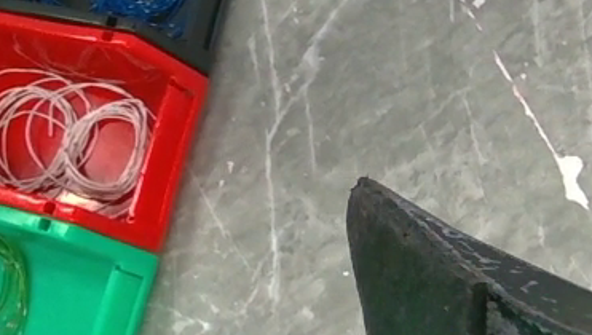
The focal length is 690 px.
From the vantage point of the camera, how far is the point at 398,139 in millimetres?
472

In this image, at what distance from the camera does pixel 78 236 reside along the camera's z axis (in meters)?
0.387

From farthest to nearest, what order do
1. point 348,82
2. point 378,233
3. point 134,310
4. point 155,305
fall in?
point 348,82 > point 155,305 > point 134,310 > point 378,233

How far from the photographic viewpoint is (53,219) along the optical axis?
0.385m

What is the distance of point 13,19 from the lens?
0.422 meters

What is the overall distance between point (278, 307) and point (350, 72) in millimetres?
165

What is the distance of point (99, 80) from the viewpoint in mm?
472

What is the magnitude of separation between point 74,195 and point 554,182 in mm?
310

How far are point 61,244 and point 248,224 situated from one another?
12.2cm

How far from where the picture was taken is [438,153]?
1.537 ft

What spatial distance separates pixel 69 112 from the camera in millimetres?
473

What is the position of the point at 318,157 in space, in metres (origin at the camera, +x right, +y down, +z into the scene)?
(0.013, -0.008, 0.471)

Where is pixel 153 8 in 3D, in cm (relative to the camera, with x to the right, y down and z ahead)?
(-10.4, -11.6, 48.9)

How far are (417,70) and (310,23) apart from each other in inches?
3.20

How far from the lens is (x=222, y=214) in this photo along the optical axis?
46.2 cm

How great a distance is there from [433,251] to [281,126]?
0.375 m

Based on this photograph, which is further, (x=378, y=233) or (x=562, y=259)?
(x=562, y=259)

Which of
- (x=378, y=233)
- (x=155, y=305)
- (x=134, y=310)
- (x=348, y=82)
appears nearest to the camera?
(x=378, y=233)

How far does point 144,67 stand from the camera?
0.433 meters

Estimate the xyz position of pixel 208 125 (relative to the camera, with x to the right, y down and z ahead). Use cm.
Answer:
(-6.2, -3.0, 47.9)

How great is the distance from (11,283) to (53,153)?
9.2cm

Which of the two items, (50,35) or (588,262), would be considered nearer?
(50,35)

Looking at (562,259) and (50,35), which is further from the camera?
(562,259)
